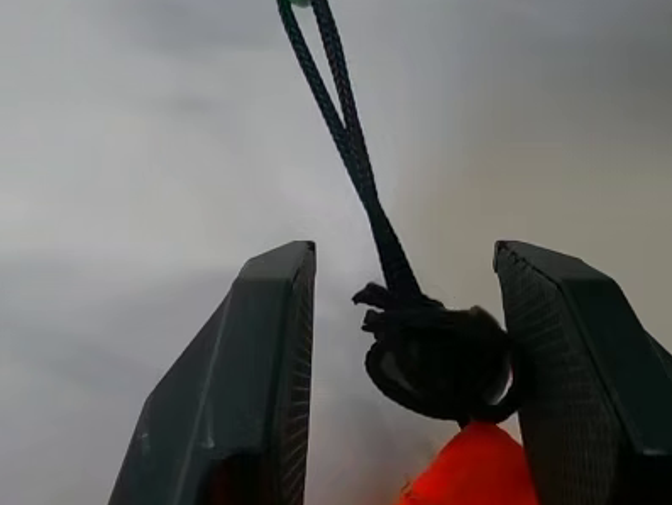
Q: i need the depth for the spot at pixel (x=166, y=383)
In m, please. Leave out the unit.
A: 0.071
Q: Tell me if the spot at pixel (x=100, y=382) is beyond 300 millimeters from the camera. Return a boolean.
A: false
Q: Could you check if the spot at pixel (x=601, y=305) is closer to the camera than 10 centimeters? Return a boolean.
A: true
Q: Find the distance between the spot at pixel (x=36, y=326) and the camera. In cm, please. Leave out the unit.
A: 11.2
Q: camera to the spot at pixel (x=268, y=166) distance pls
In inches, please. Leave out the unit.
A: 5.5
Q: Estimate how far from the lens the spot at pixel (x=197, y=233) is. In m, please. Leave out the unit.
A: 0.128
